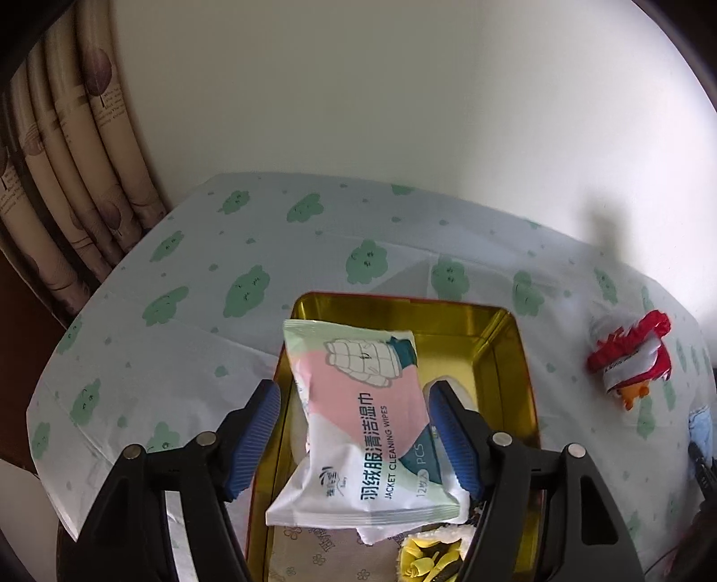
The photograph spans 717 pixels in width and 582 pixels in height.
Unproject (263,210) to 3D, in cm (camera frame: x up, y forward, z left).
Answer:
(14.0, 36.3, 12.9)

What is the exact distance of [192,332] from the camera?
242 millimetres

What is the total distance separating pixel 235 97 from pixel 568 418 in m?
0.620

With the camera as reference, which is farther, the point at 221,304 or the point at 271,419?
the point at 221,304

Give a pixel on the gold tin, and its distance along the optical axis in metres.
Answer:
[515,340], 0.188 metres

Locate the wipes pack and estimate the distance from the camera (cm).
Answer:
(362, 430), 11.9 cm

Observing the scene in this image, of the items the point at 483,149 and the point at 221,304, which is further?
the point at 483,149

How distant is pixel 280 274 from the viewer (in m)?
0.288

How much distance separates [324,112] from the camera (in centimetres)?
32.6

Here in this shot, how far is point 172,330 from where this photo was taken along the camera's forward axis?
0.243 meters

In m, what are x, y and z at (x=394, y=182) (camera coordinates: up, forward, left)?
(0.193, 0.387, -0.063)

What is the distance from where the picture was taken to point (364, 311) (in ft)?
0.716

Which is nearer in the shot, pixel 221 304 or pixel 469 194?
pixel 221 304

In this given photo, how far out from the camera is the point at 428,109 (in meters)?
0.280

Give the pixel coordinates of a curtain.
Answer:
[67, 156]

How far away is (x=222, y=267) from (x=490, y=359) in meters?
0.303

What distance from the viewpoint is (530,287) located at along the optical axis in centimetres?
27.7

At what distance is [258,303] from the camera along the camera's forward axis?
265 mm

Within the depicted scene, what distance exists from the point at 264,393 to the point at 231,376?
5.61 inches

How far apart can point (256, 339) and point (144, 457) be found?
0.186m

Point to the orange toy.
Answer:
(629,359)
